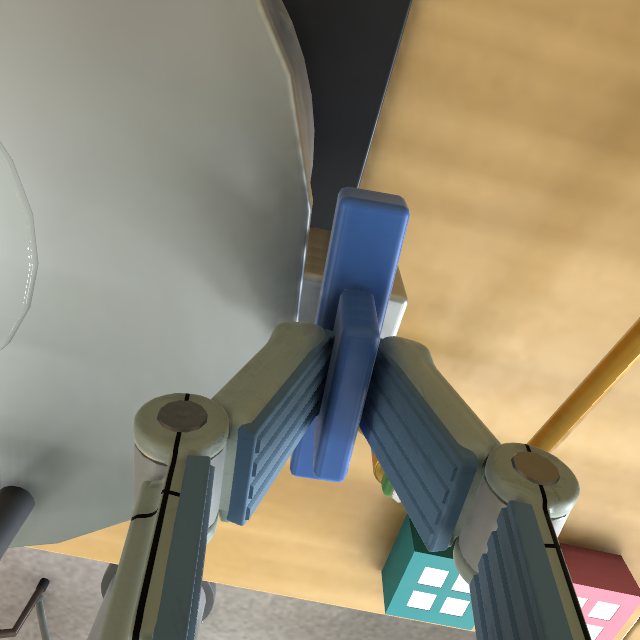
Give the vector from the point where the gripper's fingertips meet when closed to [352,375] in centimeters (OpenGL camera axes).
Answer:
(0.1, 0.5, 1.0)

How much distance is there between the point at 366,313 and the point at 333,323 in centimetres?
1.8

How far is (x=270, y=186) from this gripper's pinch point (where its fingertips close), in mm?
52

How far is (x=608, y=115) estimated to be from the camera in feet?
0.92

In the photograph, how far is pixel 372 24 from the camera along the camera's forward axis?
0.833 feet

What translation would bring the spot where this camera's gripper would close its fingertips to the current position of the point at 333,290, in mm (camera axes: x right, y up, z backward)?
(-2, 23, -6)

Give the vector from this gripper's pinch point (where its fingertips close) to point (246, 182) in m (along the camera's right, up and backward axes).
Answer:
(-0.023, 0.049, -0.009)

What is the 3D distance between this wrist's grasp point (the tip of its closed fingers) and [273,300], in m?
0.04

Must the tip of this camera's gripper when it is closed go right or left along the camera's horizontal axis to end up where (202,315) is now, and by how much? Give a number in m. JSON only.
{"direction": "left", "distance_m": 0.037}

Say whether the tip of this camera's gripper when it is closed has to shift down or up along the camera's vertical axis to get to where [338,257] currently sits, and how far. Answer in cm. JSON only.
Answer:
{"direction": "up", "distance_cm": 3.1}

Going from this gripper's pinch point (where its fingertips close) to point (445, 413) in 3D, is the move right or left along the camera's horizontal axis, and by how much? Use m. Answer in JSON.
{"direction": "right", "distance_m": 0.018}

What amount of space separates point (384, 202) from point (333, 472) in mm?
61

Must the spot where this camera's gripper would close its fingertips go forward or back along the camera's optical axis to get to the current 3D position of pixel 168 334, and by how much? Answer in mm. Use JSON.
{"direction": "forward", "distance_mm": 28}

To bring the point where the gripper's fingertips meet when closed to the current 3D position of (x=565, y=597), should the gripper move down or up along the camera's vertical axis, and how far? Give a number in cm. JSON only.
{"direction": "down", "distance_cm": 1.9}

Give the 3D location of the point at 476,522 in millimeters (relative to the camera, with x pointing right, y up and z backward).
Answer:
(27, -34, -97)

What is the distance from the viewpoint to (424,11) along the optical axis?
262 millimetres

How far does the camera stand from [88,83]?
0.13 metres

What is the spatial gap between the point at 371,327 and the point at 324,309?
0.076ft

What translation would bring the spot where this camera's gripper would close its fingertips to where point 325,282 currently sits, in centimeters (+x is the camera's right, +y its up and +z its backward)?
(-0.4, 2.5, -0.6)

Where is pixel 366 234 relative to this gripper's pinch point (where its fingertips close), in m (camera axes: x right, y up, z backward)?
(0.005, 0.035, 0.000)
